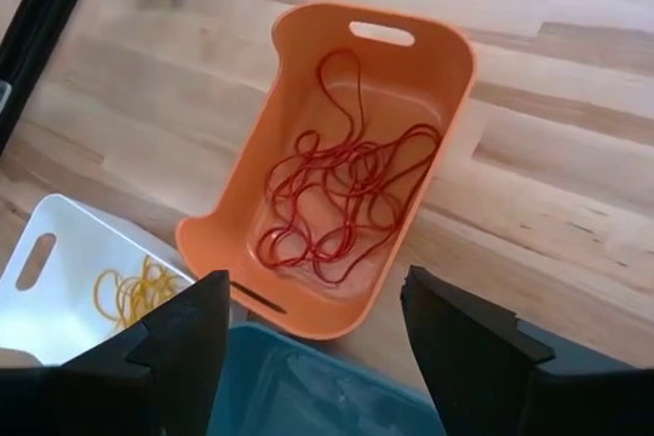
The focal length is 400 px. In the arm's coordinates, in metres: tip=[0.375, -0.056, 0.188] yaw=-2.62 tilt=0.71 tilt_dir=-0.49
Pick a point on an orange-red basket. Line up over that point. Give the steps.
Orange-red basket: at (419, 73)
Going straight down, the gripper lands at: (412, 299)
Offset right in the picture ≈ 0.019 m
Offset up in the picture ≈ 0.160 m
Picture right, in the arm's axes = (cos(yaw), sin(yaw)) = (cos(-2.62), sin(-2.62)) = (-0.867, -0.498)
Picture up, in the arm's axes = (-sin(yaw), cos(yaw)) = (0.498, -0.867)
Move = offset right × picture right + offset up × picture up = 0.019 × (-0.867, -0.498) + 0.160 × (0.498, -0.867) = (0.063, -0.148) m
New position = tip + move = (0.375, -0.056) + (0.063, -0.148) = (0.438, -0.204) m
Length of the move = √(0.063² + (-0.148)²) = 0.161 m
Lined up to begin with (within 0.02 m)? 0.161 ≥ 0.02, so no
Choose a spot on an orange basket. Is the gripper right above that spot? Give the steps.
Orange basket: at (304, 229)
Going straight down, the gripper lands at: (412, 299)
Offset right in the picture ≈ -0.080 m
Offset up in the picture ≈ 0.057 m
Picture right, in the arm's axes = (cos(yaw), sin(yaw)) = (cos(-2.62), sin(-2.62)) = (-0.867, -0.498)
Picture up, in the arm's axes = (-sin(yaw), cos(yaw)) = (0.498, -0.867)
Move = offset right × picture right + offset up × picture up = -0.080 × (-0.867, -0.498) + 0.057 × (0.498, -0.867) = (0.098, -0.010) m
New position = tip + move = (0.375, -0.056) + (0.098, -0.010) = (0.473, -0.066) m
Length of the move = √(0.098² + (-0.010)²) = 0.099 m
Lined up (within 0.02 m)? 0.099 ≥ 0.02, so no
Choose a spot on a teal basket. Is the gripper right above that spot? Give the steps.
Teal basket: at (293, 393)
Going straight down, the gripper lands at: (412, 299)
Offset right in the picture ≈ -0.090 m
Offset up in the picture ≈ -0.070 m
Picture right, in the arm's axes = (cos(yaw), sin(yaw)) = (cos(-2.62), sin(-2.62)) = (-0.867, -0.498)
Picture up, in the arm's axes = (-sin(yaw), cos(yaw)) = (0.498, -0.867)
Move = offset right × picture right + offset up × picture up = -0.090 × (-0.867, -0.498) + (-0.070) × (0.498, -0.867) = (0.043, 0.106) m
New position = tip + move = (0.375, -0.056) + (0.043, 0.106) = (0.418, 0.050) m
Length of the move = √(0.043² + 0.106²) = 0.114 m
Lined up (within 0.02 m)? 0.114 ≥ 0.02, so no
